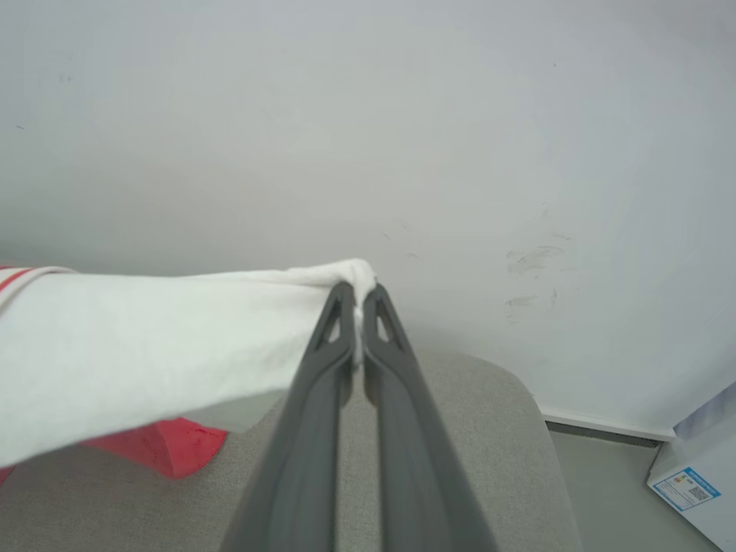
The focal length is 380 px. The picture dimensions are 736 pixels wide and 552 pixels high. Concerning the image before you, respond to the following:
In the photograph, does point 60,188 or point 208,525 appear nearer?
point 208,525

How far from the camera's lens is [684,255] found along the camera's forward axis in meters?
0.58

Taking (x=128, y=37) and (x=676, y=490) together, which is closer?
(x=128, y=37)

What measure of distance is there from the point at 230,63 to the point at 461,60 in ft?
0.95

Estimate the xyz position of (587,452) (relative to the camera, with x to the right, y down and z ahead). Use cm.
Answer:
(50.7, 40.9, 86.4)

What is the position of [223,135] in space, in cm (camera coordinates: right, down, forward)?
(-20.6, -20.0, 51.8)

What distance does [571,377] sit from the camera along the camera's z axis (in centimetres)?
76.7

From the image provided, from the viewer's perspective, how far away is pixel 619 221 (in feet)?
1.82

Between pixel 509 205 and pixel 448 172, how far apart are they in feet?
0.35

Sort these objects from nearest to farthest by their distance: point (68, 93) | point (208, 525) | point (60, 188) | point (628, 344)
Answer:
point (208, 525), point (68, 93), point (60, 188), point (628, 344)

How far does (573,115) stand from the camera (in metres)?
0.47

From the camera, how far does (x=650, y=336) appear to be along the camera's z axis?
2.249 ft

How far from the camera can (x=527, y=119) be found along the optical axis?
481mm

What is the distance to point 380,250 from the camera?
61.5cm

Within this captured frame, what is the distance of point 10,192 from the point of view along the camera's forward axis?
59.8cm

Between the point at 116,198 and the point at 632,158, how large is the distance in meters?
0.78

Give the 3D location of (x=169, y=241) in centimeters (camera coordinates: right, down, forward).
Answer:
(-34.8, -6.0, 63.6)

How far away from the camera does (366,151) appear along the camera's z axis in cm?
52.0

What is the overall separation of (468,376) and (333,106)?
0.42m

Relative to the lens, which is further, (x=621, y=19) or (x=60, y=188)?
(x=60, y=188)

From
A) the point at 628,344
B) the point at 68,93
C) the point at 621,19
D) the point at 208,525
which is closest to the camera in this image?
the point at 208,525

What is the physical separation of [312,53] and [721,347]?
0.87 metres

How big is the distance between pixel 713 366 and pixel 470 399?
57.5 centimetres
